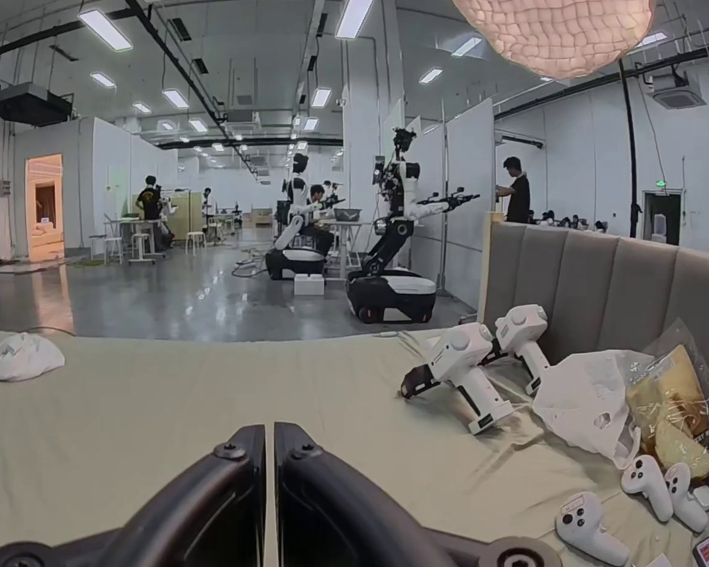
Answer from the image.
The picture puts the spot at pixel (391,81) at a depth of 18.2 feet.
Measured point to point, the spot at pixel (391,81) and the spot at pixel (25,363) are 21.2 feet apart.
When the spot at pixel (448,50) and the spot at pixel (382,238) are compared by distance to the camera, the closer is the spot at pixel (382,238).
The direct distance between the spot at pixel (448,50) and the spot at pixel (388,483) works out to 25.9 feet.
